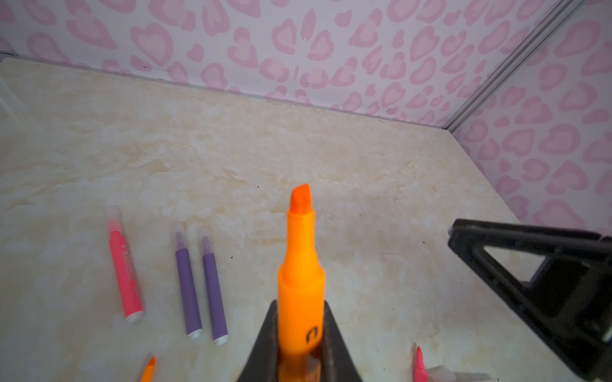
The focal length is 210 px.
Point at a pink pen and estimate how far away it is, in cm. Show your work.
Position in the image: (120, 250)
Edge pixels: (110, 205), (135, 321)
Size in pixels = sqrt((135 - 110)**2 + (321 - 205)**2) = 119 px
Actual size ~ 15.0 cm
Depth = focal length * actual size / size in pixels = 210 * 15.0 / 119 = 26.5 cm
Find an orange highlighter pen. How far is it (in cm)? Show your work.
Position in the image: (300, 272)
Edge pixels: (278, 283), (324, 283)
Size in pixels = 324 - 278 = 46 px
Actual size ~ 1.4 cm
Depth = focal length * actual size / size in pixels = 210 * 1.4 / 46 = 6.4 cm
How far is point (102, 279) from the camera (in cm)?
24.5
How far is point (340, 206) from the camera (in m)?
0.410
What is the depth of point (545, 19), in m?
0.543
